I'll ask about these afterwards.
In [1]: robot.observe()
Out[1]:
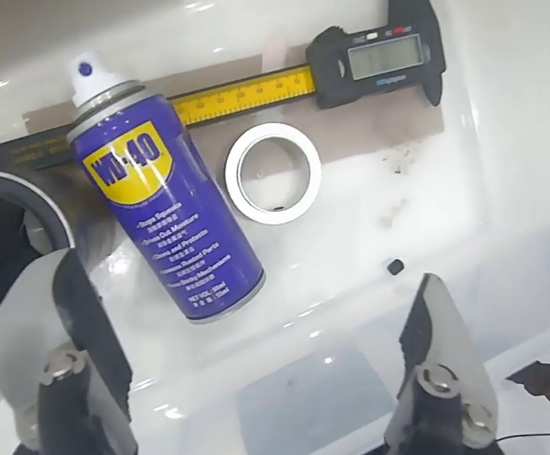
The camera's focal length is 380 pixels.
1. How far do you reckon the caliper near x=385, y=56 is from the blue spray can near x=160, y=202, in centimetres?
13.8
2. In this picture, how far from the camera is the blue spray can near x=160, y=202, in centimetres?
13.1
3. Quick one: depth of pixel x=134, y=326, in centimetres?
19.2
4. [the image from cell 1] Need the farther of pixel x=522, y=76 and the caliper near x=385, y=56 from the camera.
pixel x=522, y=76
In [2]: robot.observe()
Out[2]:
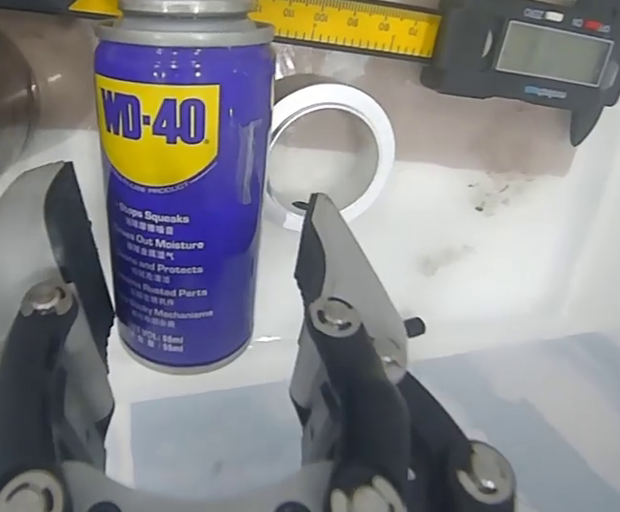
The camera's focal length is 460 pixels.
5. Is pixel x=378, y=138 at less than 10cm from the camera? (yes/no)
no
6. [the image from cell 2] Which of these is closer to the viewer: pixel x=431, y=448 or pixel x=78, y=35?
pixel x=431, y=448
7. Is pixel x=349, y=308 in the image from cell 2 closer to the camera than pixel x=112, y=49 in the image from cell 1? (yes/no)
yes
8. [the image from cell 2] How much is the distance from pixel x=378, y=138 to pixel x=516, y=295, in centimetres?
10.7
